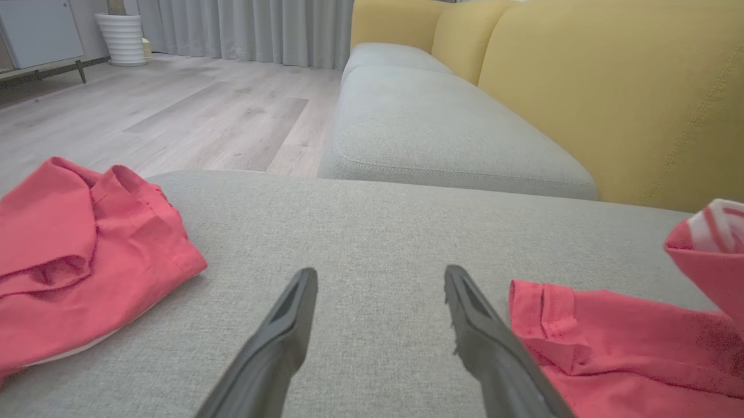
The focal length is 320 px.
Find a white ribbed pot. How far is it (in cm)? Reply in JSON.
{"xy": [121, 30], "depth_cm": 243.8}
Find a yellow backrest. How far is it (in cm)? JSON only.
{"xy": [653, 80], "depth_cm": 57.6}
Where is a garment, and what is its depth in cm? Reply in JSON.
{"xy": [83, 253], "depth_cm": 20.7}
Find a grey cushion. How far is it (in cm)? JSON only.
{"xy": [92, 413], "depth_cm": 16.5}
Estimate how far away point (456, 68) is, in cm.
175.3
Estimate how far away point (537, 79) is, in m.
0.971
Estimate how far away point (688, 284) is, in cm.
29.1
